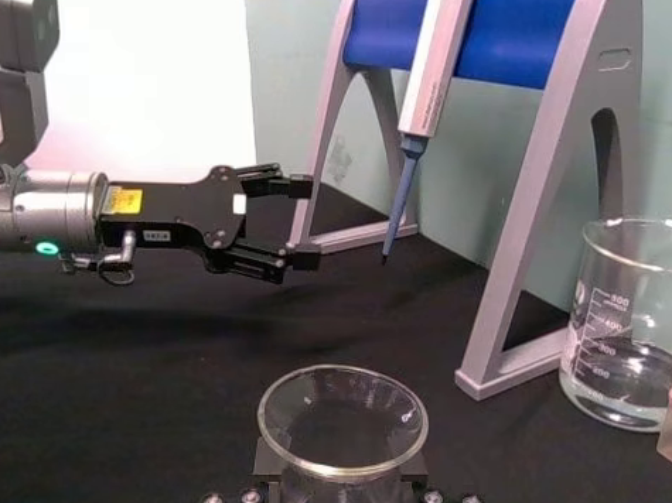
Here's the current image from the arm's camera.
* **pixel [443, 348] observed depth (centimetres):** 45.0
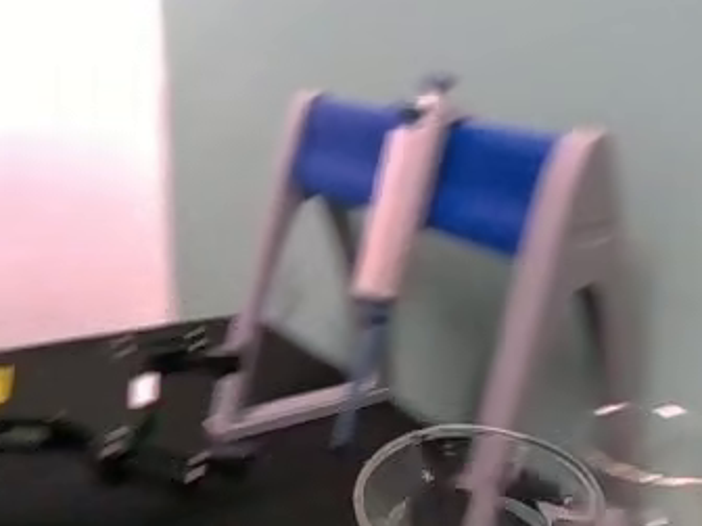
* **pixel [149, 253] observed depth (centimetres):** 120.9
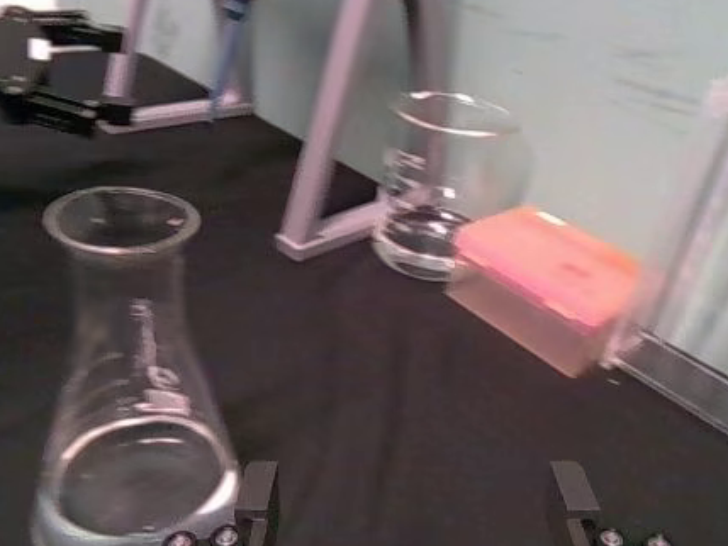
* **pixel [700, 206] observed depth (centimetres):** 40.9
